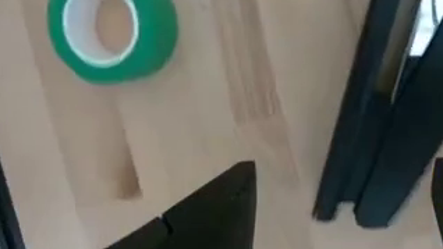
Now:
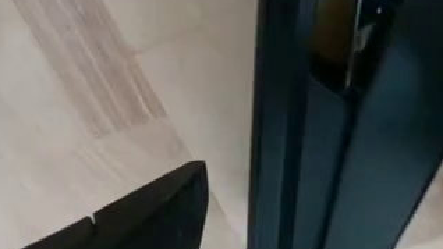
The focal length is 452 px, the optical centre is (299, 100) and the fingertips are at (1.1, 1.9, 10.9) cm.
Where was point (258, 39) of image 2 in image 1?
[347, 83]
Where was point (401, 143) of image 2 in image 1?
[410, 148]
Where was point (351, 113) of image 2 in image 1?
[386, 128]
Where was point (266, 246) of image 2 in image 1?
[330, 193]
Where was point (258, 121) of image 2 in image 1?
[338, 125]
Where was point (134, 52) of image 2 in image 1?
[275, 74]
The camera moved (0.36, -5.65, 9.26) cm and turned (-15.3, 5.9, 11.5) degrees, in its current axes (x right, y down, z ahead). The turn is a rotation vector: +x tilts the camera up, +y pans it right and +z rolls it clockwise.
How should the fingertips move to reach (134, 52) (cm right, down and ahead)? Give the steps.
Match in image 1: (275, 74)
Lens distortion: small
Without the rotation = (275, 74) rotated by (15.3, -5.9, -11.5) degrees = (208, -42)
Disparity in y = -42 - 52 = -94 px
Pixels from centre = -42 - 100 = -142 px
Depth = (focal length * move down - pixels from centre * move ahead) / disparity = (452 * (-5.65) - (-142) * 9.26) / (-94) = (-2553.8 - (-1314.92)) / (-94) = -1238.88 / (-94) = 13.2 cm
Right of the camera = (x - centre x) * depth / focal length = (134 - 299) * 13.2 / 452 = -4.8 cm
Down from the camera = (y - centre y) * depth / focal length = (52 - 100) * 13.2 / 452 = -1.4 cm
Offset = (right, down, depth) - fingertips = (-4.8, -1.4, 13.2) - (1.1, 1.9, 10.9) = (-5.9, -3.3, 2.3) cm
Would the fingertips close on that exact spot? no
